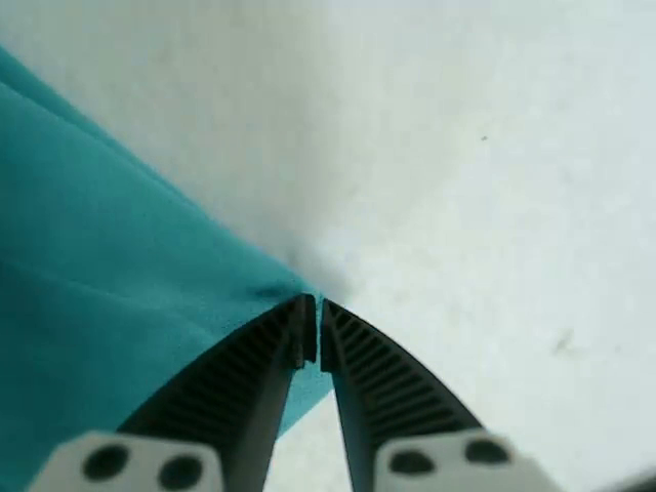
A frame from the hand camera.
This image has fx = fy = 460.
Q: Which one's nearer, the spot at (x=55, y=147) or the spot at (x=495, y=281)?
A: spot at (x=55, y=147)
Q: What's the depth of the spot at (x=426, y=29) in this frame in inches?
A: 5.0
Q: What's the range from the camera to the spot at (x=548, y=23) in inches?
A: 5.0
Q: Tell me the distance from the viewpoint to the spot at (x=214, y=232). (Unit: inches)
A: 5.5
